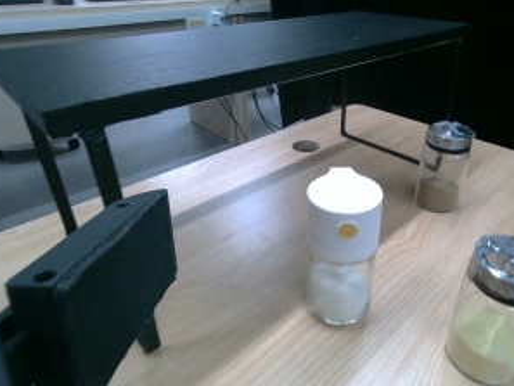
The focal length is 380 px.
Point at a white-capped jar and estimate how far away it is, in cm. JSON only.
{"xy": [343, 246], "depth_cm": 29.6}
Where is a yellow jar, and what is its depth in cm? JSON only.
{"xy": [497, 308], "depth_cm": 26.8}
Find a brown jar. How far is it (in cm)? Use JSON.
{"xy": [443, 167], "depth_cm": 48.8}
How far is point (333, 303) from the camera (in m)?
0.34
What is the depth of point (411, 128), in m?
0.79
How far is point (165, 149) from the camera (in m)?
2.09
